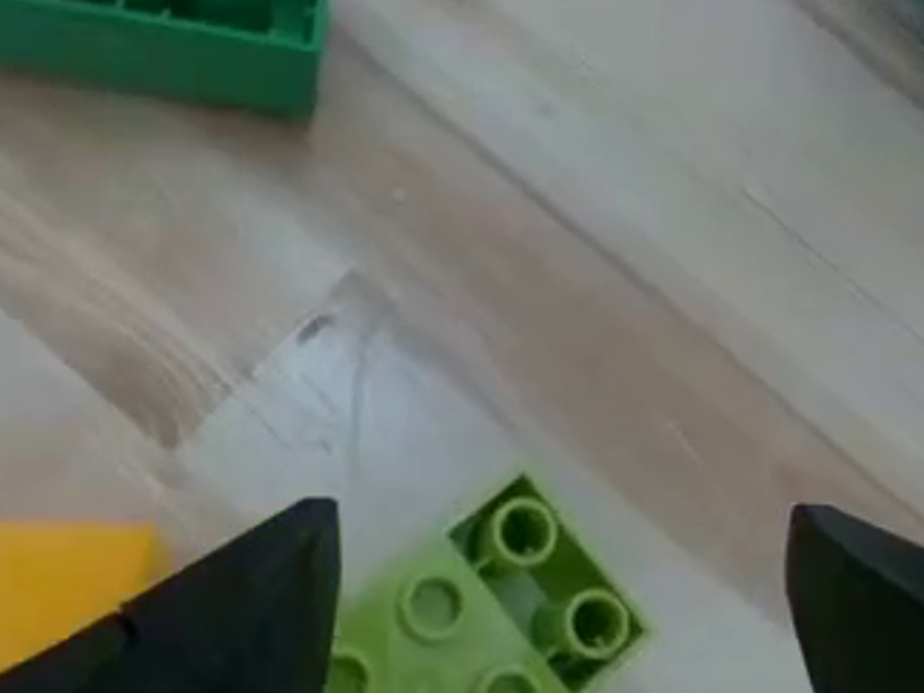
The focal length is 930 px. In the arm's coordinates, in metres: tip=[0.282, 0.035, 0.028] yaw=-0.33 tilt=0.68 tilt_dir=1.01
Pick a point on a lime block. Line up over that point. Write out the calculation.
Lime block: pixel (437, 691)
Going straight down, the gripper lands at: (521, 560)
Offset right in the image ≈ -0.012 m
Offset up in the image ≈ -0.018 m
Image right, in the arm's axes = (cos(yaw), sin(yaw)) = (cos(-0.33), sin(-0.33)) = (0.946, -0.324)
Image up, in the arm's axes = (-sin(yaw), cos(yaw)) = (0.324, 0.946)
Move = offset right × image right + offset up × image up = -0.012 × (0.946, -0.324) + (-0.018) × (0.324, 0.946) = (-0.017, -0.013) m
Target = tip + move = (0.282, 0.035) + (-0.017, -0.013) = (0.265, 0.022) m
Length of the move = √((-0.017)² + (-0.013)²) = 0.021 m
Lined up already (within 0.02 m)? 0.021 ≥ 0.02, so no
